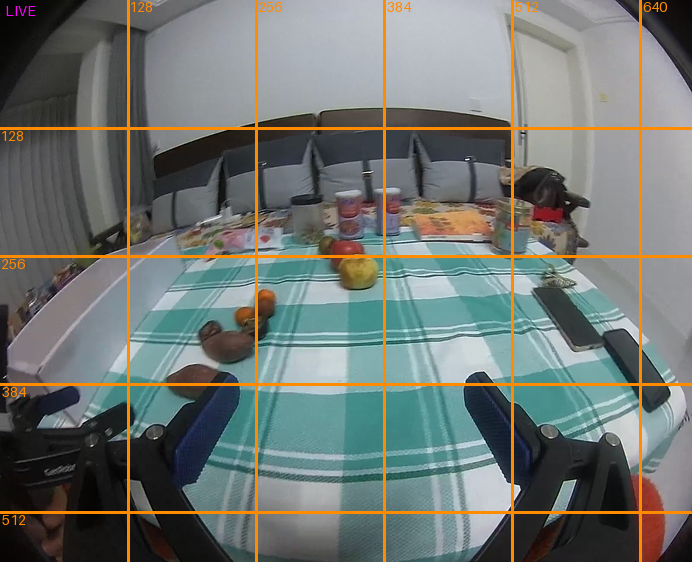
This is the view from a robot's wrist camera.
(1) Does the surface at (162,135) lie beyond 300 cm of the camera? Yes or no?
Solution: No
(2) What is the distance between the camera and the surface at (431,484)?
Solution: 17.0 cm
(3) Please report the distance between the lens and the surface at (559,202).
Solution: 101.7 cm
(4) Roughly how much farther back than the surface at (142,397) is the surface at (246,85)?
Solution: 99.3 cm
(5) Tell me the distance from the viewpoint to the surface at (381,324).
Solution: 36.1 cm
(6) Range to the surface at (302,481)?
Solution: 18.2 cm
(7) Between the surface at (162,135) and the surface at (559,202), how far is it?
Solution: 262.8 cm
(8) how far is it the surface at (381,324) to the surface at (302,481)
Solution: 22.9 cm
